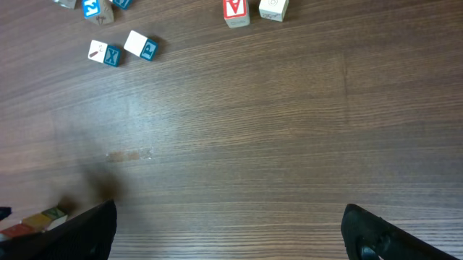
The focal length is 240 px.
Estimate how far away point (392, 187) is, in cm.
29.3
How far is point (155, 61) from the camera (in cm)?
36.6
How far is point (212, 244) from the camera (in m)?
0.352
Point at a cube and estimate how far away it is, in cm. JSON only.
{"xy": [140, 45], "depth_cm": 33.9}
